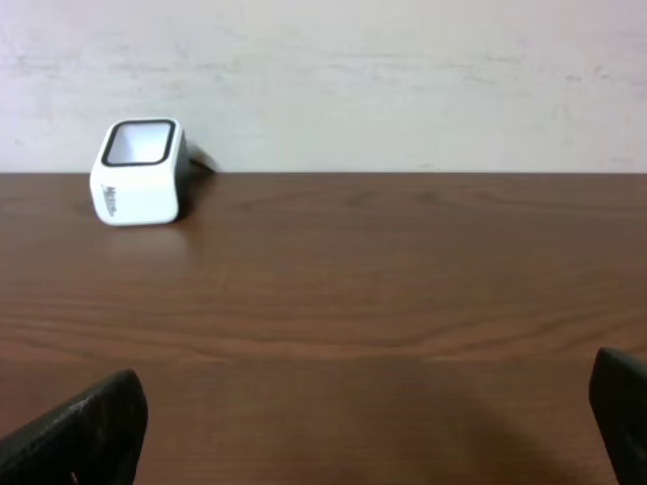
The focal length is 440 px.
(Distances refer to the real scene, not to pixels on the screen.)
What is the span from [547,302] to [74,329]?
0.390 meters

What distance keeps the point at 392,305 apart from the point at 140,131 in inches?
14.16

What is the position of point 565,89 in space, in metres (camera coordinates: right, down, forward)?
(0.307, -0.194, 0.529)

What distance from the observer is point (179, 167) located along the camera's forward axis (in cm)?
51.6

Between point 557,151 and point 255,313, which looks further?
point 557,151

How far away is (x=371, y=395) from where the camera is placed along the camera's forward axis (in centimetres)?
29.1

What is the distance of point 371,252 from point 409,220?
8.1 centimetres

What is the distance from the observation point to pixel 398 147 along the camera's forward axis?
0.586 metres

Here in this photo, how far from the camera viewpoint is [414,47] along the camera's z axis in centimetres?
52.0

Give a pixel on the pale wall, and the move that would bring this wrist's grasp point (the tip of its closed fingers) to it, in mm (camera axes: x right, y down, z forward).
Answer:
(469, 81), offset (177, -237, 439)

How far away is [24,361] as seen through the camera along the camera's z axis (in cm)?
33.4

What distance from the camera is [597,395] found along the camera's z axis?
88 millimetres

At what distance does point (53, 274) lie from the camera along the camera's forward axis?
16.86 inches

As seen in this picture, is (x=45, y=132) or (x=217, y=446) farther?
(x=45, y=132)

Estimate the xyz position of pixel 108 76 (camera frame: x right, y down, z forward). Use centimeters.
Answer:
(-26.9, -20.9, 56.7)

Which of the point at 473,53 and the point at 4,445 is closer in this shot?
the point at 4,445

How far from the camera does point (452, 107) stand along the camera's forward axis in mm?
552

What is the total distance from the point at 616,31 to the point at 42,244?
690 millimetres
